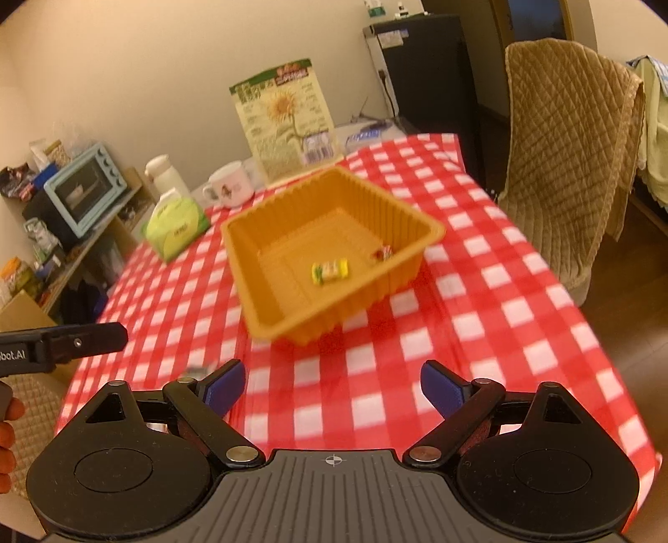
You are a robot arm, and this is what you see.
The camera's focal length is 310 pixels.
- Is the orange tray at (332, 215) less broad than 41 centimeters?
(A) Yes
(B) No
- A
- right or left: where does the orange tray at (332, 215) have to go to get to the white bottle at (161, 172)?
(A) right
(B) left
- B
